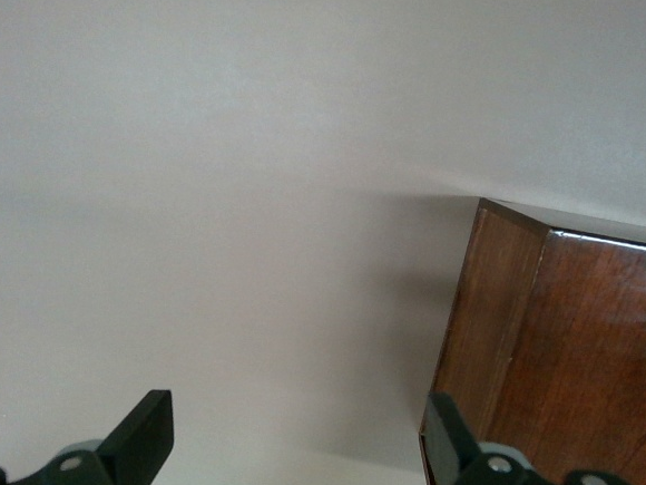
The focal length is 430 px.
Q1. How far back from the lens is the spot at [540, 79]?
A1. roughly 0.497 m

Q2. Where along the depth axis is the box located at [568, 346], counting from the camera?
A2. roughly 0.342 m

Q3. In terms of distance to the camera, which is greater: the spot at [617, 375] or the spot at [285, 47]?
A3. the spot at [285, 47]

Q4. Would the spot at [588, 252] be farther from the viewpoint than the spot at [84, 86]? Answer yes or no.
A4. no

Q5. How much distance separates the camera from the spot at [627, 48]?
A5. roughly 0.481 m

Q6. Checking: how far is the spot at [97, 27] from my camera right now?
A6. roughly 0.536 m

